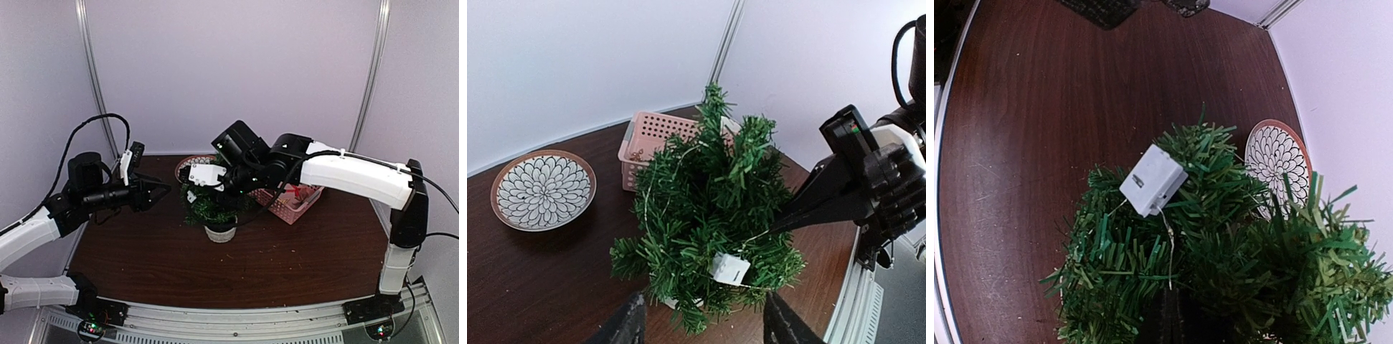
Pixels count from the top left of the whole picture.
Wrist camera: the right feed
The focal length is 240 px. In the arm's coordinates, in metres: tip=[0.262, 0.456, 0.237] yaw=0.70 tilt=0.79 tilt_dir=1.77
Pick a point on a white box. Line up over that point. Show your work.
White box: pixel (1153, 179)
Going straight down, the gripper lands at: (1159, 294)
Offset right in the picture ≈ -0.007 m
Offset up in the picture ≈ 0.052 m
Picture right, in the arm's axes = (cos(yaw), sin(yaw)) = (cos(0.70), sin(0.70)) = (0.765, 0.644)
Picture up, in the arm's axes = (-sin(yaw), cos(yaw)) = (-0.644, 0.765)
Move = offset right · picture right + offset up · picture up = -0.007 · (0.765, 0.644) + 0.052 · (-0.644, 0.765) = (-0.039, 0.035) m
New position = tip + move = (0.262, 0.456) + (-0.039, 0.035) = (0.223, 0.491) m
Distance to move = √((-0.039)² + 0.035²) = 0.052 m
Lined up before the move (within 0.02 m)? 0.052 ≥ 0.02, so no
